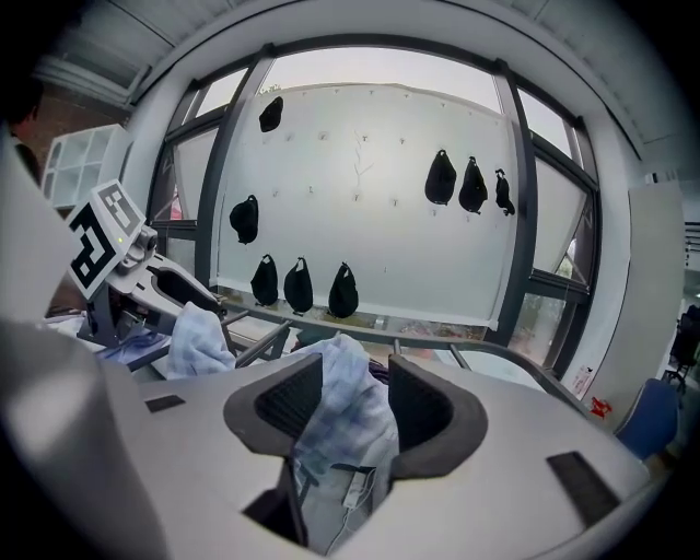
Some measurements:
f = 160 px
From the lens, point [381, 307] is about 0.761 metres away.
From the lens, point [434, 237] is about 0.690 metres away.
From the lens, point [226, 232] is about 0.803 metres away.
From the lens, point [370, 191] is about 0.694 metres away.
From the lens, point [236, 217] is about 0.703 metres away.
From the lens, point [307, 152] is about 0.696 metres away.
